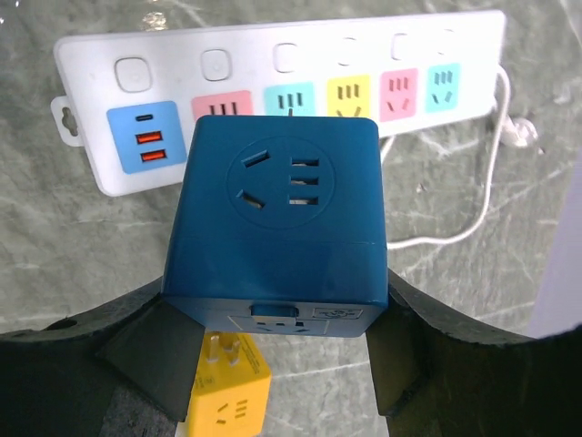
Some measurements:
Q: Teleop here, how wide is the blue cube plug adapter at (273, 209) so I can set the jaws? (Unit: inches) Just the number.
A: 2.2
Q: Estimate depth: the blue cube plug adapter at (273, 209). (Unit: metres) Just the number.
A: 0.099
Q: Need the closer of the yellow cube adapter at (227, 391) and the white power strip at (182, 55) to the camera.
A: white power strip
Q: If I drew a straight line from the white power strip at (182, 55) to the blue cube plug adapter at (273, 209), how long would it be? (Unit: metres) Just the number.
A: 0.126
